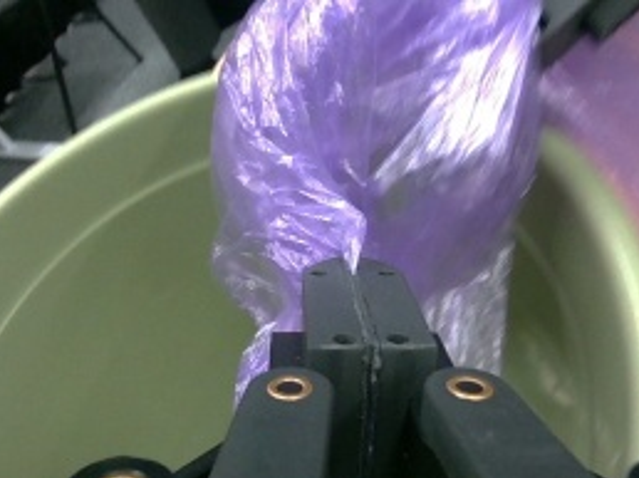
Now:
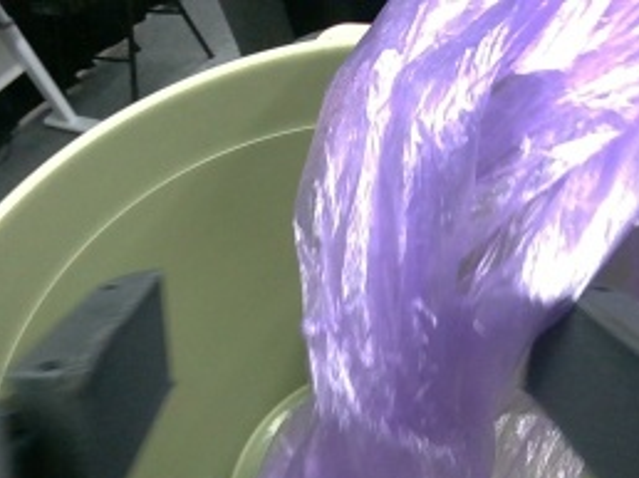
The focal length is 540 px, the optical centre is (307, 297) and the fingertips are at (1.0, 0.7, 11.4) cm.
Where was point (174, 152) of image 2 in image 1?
[86, 207]
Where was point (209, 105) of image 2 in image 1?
[109, 156]
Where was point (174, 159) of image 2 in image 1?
[87, 214]
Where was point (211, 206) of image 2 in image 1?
[134, 251]
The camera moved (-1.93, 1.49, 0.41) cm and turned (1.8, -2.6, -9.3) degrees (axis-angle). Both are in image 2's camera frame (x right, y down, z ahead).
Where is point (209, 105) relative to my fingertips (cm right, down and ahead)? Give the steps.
Match in image 1: (109, 156)
Lens distortion: small
With the camera's turn undone = (109, 156) rotated by (-1.8, 2.6, 9.3) degrees = (161, 148)
Disparity in x = 161 - 209 = -48 px
Pixels from centre = 161 - 307 = -146 px
Depth = (focal length * move right - pixels from centre * move ahead) / disparity = (540 * (-1.93) - (-146) * 0.41) / (-48) = (-1042.2 - (-59.86)) / (-48) = -982.34 / (-48) = 20.5 cm
Right of the camera = (x - centre x) * depth / focal length = (209 - 307) * 20.5 / 540 = -3.7 cm
Down from the camera = (y - centre y) * depth / focal length = (105 - 297) * 20.5 / 540 = -7.3 cm
From the fingertips = (right, down, depth) - fingertips = (-3.7, -7.3, 20.5) - (1.0, 0.7, 11.4) = (-4.7, -8.0, 9.1) cm
Between the fingers? no
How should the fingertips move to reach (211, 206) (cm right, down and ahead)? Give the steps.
Match in image 1: (134, 251)
Lens distortion: small
With the camera's turn undone = (134, 251) rotated by (-1.8, 2.6, 9.3) degrees = (169, 244)
Disparity in x = 169 - 211 = -42 px
Pixels from centre = 169 - 307 = -138 px
Depth = (focal length * move right - pixels from centre * move ahead) / disparity = (540 * (-1.93) - (-138) * 0.41) / (-42) = (-1042.2 - (-56.58)) / (-42) = -985.62 / (-42) = 23.5 cm
Right of the camera = (x - centre x) * depth / focal length = (211 - 307) * 23.5 / 540 = -4.2 cm
Down from the camera = (y - centre y) * depth / focal length = (206 - 297) * 23.5 / 540 = -4.0 cm
From the fingertips = (right, down, depth) - fingertips = (-4.2, -4.0, 23.5) - (1.0, 0.7, 11.4) = (-5.2, -4.7, 12.1) cm
Between the fingers? no
